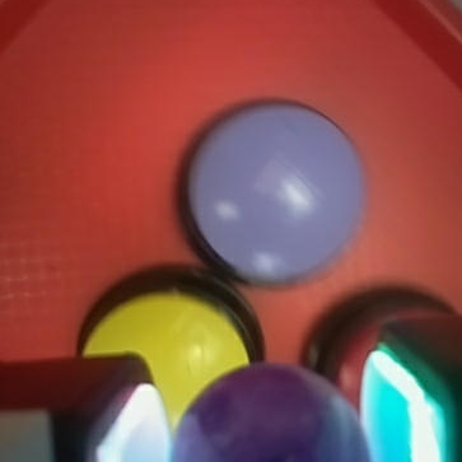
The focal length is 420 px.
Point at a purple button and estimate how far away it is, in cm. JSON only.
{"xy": [275, 192], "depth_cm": 16.4}
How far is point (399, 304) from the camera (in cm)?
19.1
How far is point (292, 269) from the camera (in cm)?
17.1
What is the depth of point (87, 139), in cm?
18.6
